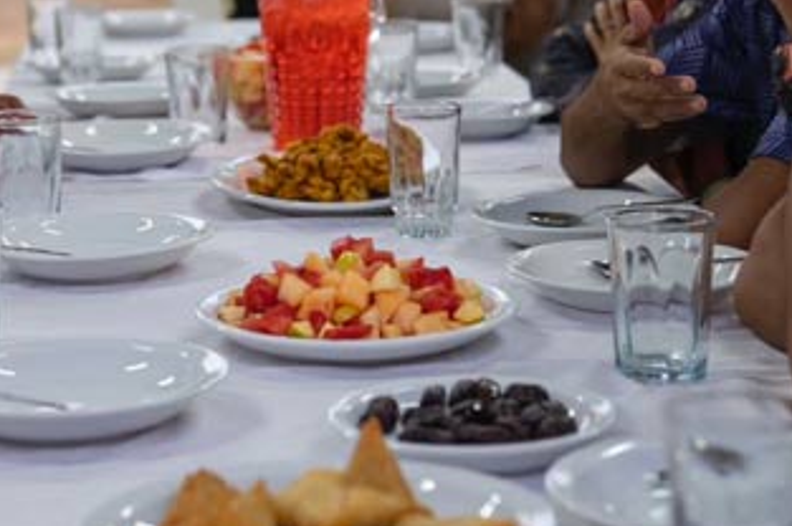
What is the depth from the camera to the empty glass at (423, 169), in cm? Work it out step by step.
Edges: (423, 100), (423, 238)
Real size parallel to the image plane ≈ 16.7 cm
Size in pixels = 238 − 100 = 138 px
Focal length ≈ 2000 px
Depth = focal length × real size / size in pixels = 2000 × 16.7 / 138 = 242.0 cm
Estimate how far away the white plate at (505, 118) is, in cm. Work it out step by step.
Edges: (460, 111), (550, 111)
Real size parallel to the image plane ≈ 14.4 cm
Size in pixels = 550 − 460 = 90 px
Depth = focal length × real size / size in pixels = 2000 × 14.4 / 90 = 320.0 cm
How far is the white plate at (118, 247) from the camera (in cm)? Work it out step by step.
Edges: (1, 239), (206, 239)
Real size parallel to the image plane ≈ 23.7 cm
Size in pixels = 206 − 1 = 205 px
Depth = focal length × real size / size in pixels = 2000 × 23.7 / 205 = 231.2 cm
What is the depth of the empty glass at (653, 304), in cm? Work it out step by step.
Edges: (660, 205), (660, 383)
Real size parallel to the image plane ≈ 16.0 cm
Size in pixels = 383 − 205 = 178 px
Depth = focal length × real size / size in pixels = 2000 × 16.0 / 178 = 179.8 cm
